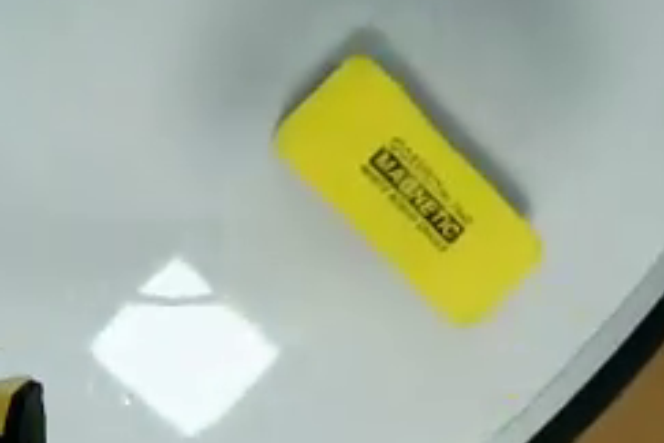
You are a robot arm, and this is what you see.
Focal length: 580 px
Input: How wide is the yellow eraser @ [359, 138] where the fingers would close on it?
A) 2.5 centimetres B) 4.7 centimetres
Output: B) 4.7 centimetres
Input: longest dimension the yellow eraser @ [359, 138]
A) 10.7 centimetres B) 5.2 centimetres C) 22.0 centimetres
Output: A) 10.7 centimetres
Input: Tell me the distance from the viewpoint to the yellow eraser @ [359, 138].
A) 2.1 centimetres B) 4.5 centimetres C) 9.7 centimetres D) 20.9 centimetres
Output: D) 20.9 centimetres
